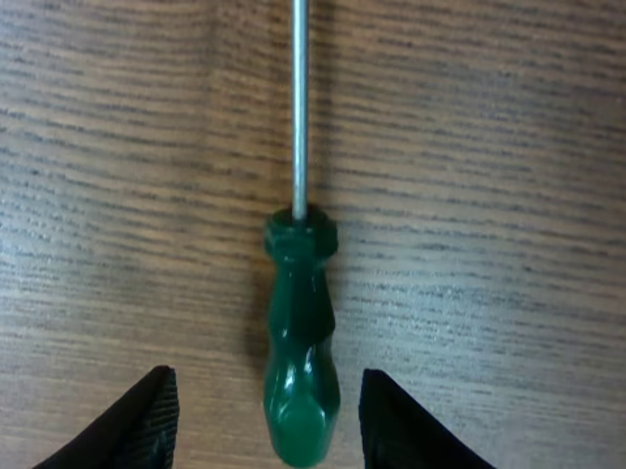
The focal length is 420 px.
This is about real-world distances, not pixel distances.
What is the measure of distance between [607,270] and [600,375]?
38 mm

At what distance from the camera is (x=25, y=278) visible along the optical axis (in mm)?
98

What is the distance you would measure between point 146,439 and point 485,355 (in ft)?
0.304

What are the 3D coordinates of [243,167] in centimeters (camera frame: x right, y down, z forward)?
(-1.5, -1.5, 9.0)

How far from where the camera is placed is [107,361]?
0.112m

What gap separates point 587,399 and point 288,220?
0.111 m

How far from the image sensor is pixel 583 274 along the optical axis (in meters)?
0.113

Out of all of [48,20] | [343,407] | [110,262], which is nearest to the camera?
[48,20]

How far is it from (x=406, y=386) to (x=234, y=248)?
0.219 ft

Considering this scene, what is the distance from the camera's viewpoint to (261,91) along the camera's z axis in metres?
0.084

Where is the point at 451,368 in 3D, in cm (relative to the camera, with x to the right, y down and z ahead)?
(3.9, 3.8, 12.4)

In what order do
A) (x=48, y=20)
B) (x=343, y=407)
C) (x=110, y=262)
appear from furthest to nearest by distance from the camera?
(x=343, y=407), (x=110, y=262), (x=48, y=20)

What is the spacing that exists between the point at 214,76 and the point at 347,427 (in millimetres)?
109

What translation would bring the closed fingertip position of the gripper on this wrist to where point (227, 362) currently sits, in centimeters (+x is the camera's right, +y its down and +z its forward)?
(-1.4, 0.1, 2.2)

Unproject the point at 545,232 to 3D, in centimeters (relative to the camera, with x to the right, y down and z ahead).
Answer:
(5.5, 0.0, 10.6)

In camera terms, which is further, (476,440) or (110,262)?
(476,440)

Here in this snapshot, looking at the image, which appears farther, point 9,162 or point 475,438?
point 475,438

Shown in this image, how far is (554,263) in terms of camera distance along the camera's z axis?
0.110 metres

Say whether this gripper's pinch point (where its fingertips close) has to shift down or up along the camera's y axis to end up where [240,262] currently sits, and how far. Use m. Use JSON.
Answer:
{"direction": "up", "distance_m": 0.028}

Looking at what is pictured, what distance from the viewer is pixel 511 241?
0.347 feet

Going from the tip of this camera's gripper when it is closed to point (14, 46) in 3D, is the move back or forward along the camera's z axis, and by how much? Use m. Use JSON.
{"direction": "back", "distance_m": 0.020}

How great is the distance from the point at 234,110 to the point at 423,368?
0.287 ft

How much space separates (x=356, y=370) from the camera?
12.2 centimetres

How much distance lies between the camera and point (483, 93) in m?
0.089

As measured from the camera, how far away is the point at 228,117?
3.35 inches

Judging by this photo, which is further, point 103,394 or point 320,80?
point 103,394

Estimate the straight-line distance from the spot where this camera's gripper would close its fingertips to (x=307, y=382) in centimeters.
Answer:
0.9
